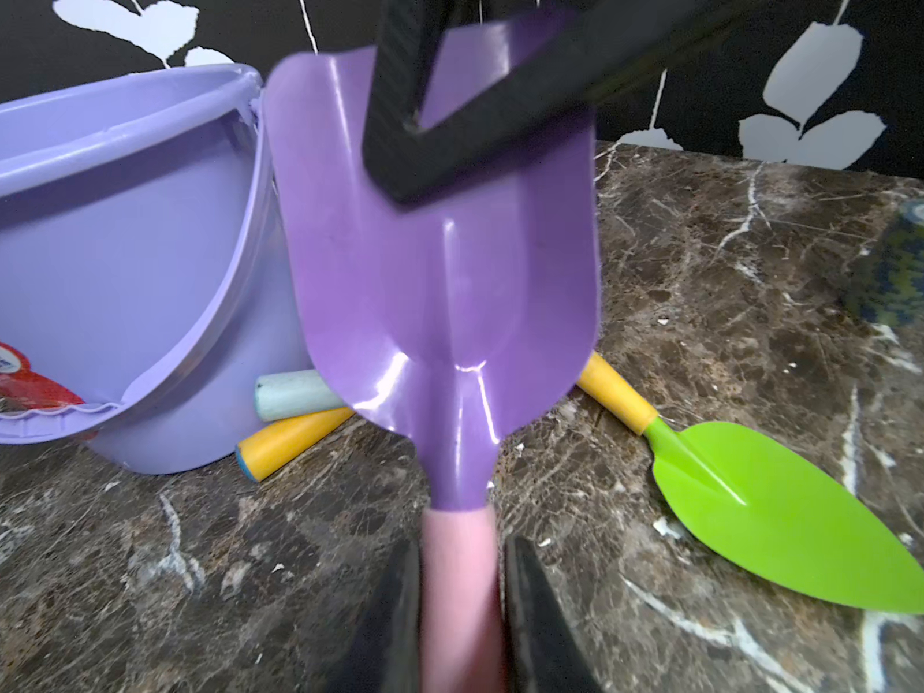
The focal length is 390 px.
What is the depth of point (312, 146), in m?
0.090
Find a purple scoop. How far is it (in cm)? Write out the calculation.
Location: (447, 294)
Edges: (295, 289), (597, 262)
Size in the image = √((597 − 295)² + (289 − 262)²) = 303 px
True size ≈ 7.0 cm
Depth = focal length × true size ÷ size in the image = 390 × 7.0 ÷ 303 = 9.0 cm
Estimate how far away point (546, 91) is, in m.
0.067
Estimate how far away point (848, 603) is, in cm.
15.2
